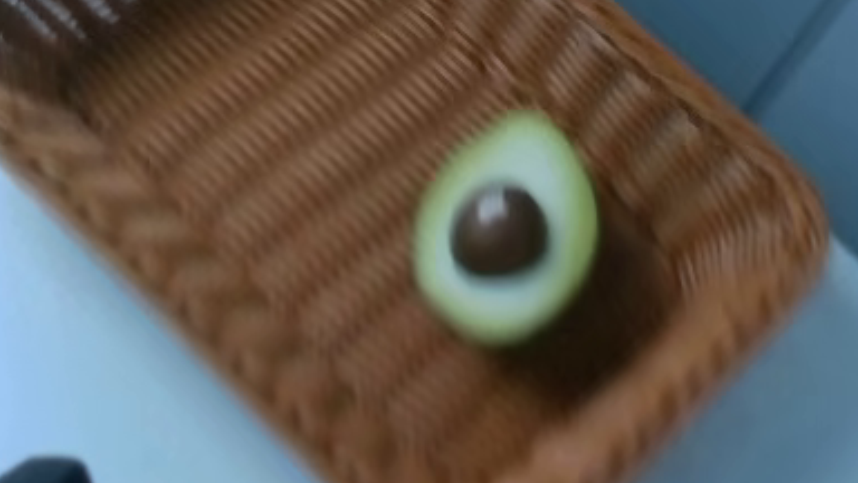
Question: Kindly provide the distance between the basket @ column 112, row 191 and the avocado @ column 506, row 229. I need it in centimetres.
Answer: about 13.1 cm

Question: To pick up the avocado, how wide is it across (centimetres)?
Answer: about 7.3 cm

